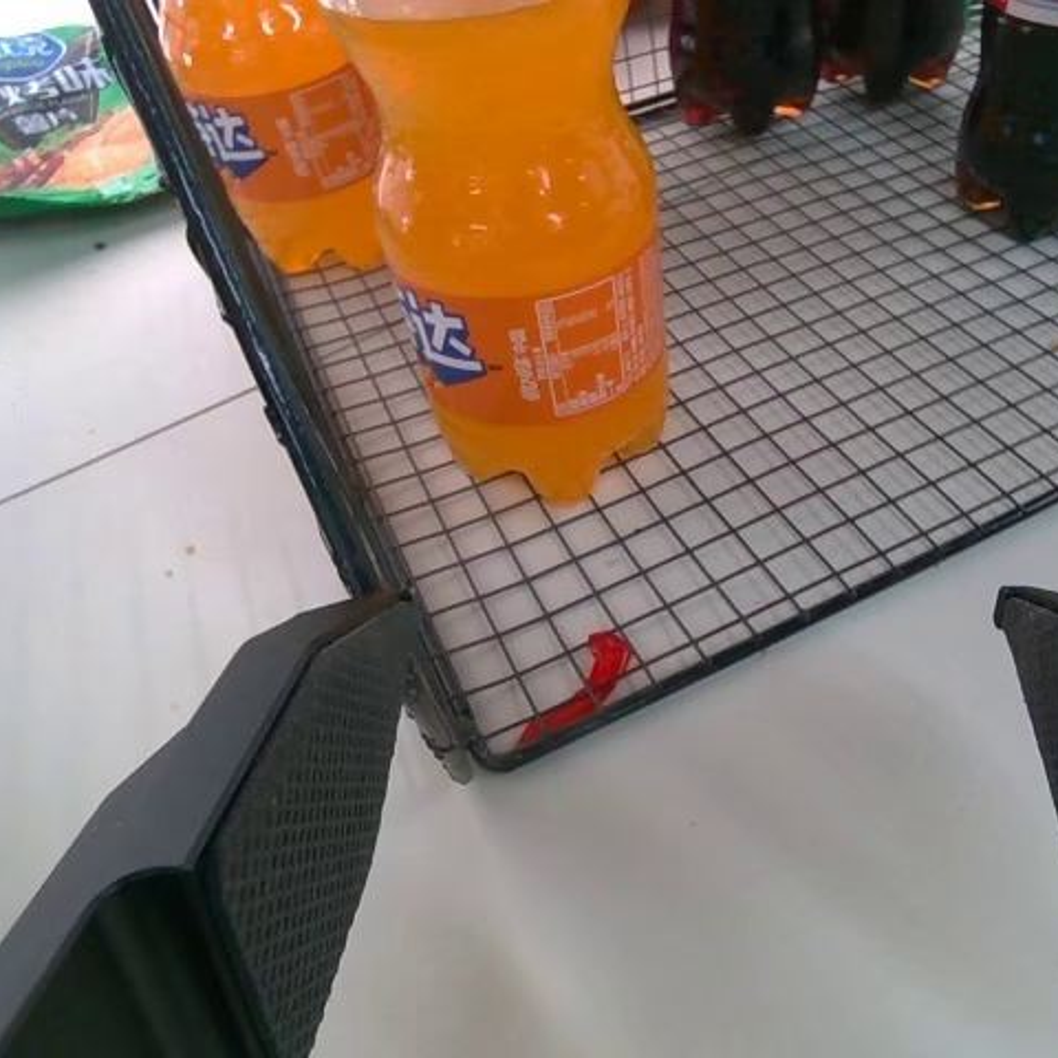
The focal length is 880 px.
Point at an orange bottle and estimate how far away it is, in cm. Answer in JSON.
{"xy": [521, 265], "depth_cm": 17.8}
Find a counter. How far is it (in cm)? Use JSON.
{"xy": [849, 884], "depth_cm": 15.9}
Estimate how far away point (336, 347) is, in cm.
28.4
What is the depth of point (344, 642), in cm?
8.3
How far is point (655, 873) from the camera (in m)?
0.17
